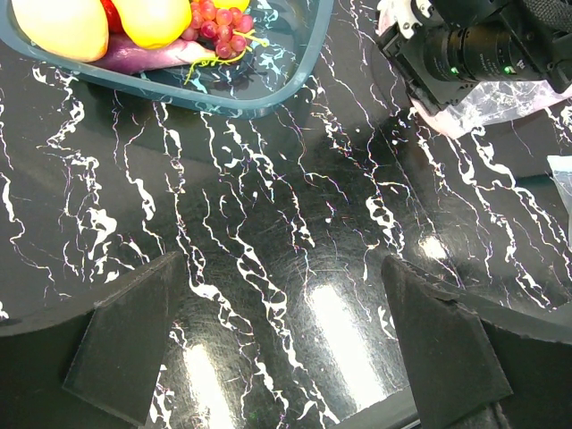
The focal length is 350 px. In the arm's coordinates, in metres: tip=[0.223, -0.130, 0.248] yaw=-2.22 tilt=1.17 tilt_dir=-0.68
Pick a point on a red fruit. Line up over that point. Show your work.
Red fruit: pixel (113, 21)
Going straight down, the gripper lands at: (269, 302)
Error right in the picture: about -0.184 m
Error up in the picture: about 0.295 m
Picture right, in the arm's axes = (cos(yaw), sin(yaw)) = (cos(-2.22), sin(-2.22)) = (-0.605, -0.797)
Picture up, in the arm's axes = (-sin(yaw), cos(yaw)) = (0.797, -0.605)
Move = error right * picture right + error up * picture up = -0.184 * (-0.605, -0.797) + 0.295 * (0.797, -0.605) = (0.346, -0.032) m
Goal = tip + move = (0.223, -0.130) + (0.346, -0.032) = (0.569, -0.162) m
Distance to move = sqrt(0.346^2 + (-0.032)^2) = 0.347 m
Lined up to begin with (within 0.02 m)? 0.347 >= 0.02, so no
